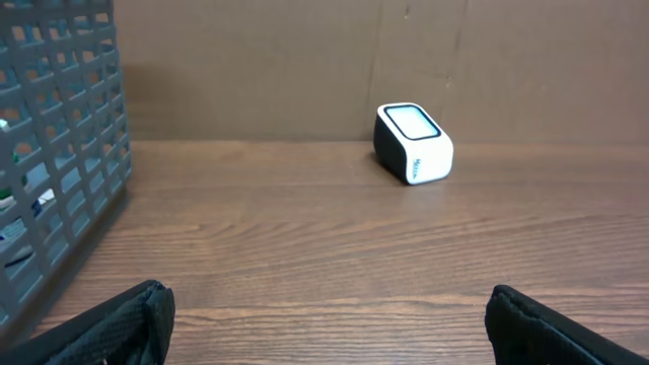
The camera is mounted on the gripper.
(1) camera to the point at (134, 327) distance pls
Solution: about 0.080 m
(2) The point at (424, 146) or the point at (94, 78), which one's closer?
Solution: the point at (94, 78)
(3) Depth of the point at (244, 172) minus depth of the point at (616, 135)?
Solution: about -0.184 m
